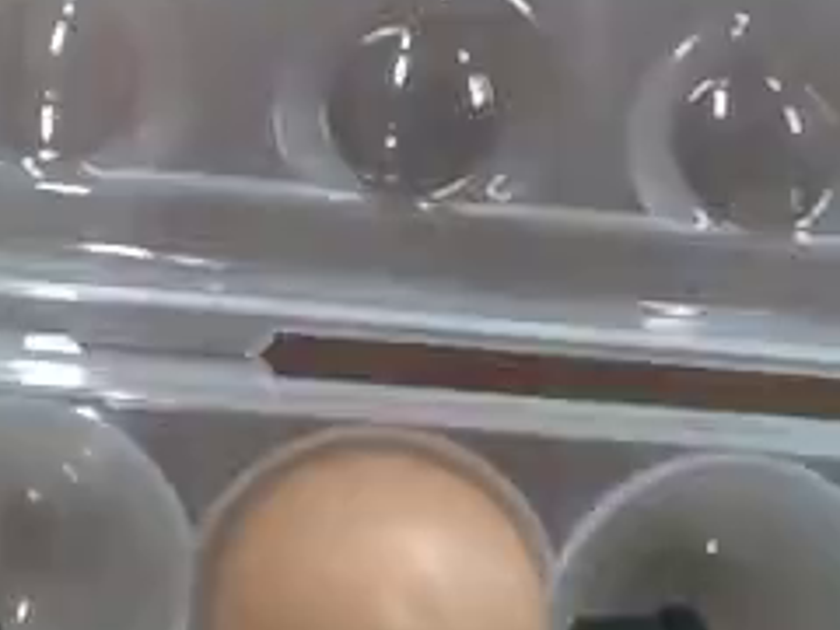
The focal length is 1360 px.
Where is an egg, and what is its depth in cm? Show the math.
Pixel: (376, 579)
Endpoints: (208, 617), (547, 617)
Span in pixels = 547 - 208 = 339 px
Real span ≈ 4.2 cm
Distance = focal length · real span / span in pixels = 1360 · 4.2 / 339 = 16.8 cm
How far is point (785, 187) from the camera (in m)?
0.184
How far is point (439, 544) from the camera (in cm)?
16.3
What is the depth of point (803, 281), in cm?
18.2
